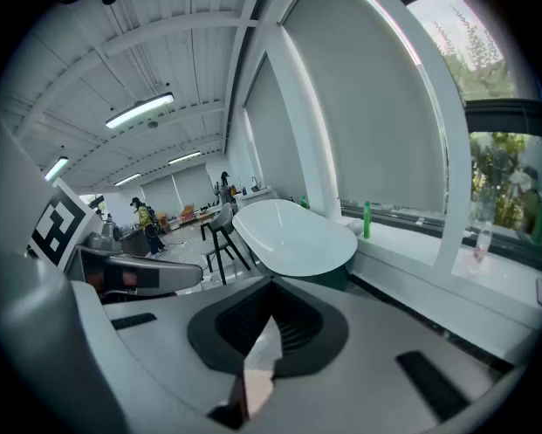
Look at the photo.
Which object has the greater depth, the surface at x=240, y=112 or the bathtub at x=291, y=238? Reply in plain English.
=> The surface at x=240, y=112, it's more distant.
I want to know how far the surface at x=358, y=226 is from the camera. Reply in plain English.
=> Somewhere near 0.81 metres.
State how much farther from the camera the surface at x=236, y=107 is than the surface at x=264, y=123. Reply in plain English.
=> Close to 0.36 metres.
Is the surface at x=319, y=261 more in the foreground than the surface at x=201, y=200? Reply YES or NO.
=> YES.
